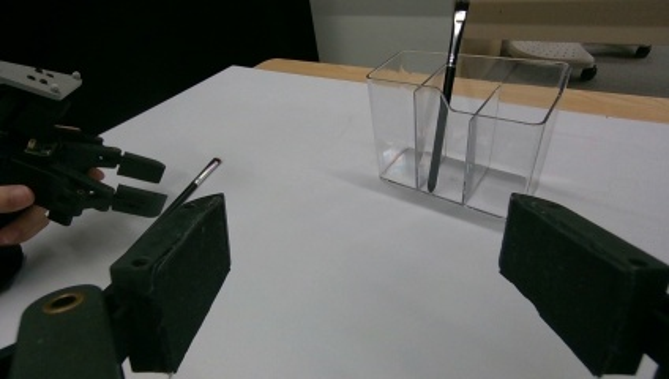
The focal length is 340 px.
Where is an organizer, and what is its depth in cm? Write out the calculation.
Position in the image: (507, 89)
Endpoints: (458, 202), (470, 56)
Size in pixels = √((470 − 458)² + (202 − 56)²) = 146 px
Actual size ≈ 11.5 cm
Distance from the camera = focal length × actual size / size in pixels = 340 × 11.5 / 146 = 26.8 cm
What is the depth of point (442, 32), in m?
1.390
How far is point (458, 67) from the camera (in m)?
0.270
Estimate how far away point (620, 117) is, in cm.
36.4
